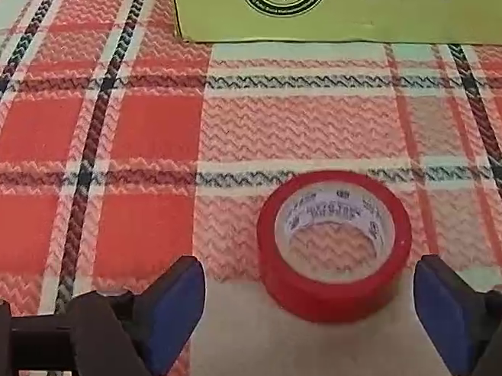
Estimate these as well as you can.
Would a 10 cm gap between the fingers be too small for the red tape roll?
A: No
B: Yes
A: No
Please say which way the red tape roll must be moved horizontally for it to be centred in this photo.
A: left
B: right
A: left
